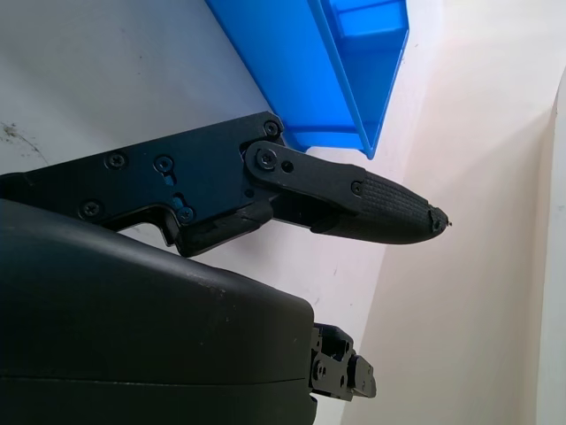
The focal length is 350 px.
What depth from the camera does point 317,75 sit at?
9.21 inches

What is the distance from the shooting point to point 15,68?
13.1 centimetres

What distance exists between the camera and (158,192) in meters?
0.074

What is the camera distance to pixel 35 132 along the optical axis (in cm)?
13.8

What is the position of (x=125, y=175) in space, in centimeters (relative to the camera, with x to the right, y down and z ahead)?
(-3.5, -0.8, 7.2)

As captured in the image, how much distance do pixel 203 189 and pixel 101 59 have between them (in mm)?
122

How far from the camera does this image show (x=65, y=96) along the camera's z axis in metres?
0.146

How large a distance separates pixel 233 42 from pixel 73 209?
20.0 centimetres

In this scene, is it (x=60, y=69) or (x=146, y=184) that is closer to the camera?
(x=146, y=184)

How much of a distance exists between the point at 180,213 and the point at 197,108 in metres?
0.151

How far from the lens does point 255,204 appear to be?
0.273 ft

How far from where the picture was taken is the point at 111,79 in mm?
162

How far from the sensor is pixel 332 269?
0.397m

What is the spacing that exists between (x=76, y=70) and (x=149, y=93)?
3.7 cm

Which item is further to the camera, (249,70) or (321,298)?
(321,298)

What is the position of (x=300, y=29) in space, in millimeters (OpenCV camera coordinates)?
(6, -109, 205)

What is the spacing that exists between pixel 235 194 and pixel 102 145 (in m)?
0.113

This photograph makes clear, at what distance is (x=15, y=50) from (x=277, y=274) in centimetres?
22.6

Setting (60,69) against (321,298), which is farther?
(321,298)

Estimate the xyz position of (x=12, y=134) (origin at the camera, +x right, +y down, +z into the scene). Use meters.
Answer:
(-0.106, -0.030, 0.132)

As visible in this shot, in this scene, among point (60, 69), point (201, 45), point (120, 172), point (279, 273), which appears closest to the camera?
point (120, 172)

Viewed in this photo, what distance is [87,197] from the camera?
0.070 meters

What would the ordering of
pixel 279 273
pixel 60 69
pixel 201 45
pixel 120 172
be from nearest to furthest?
pixel 120 172 < pixel 60 69 < pixel 201 45 < pixel 279 273
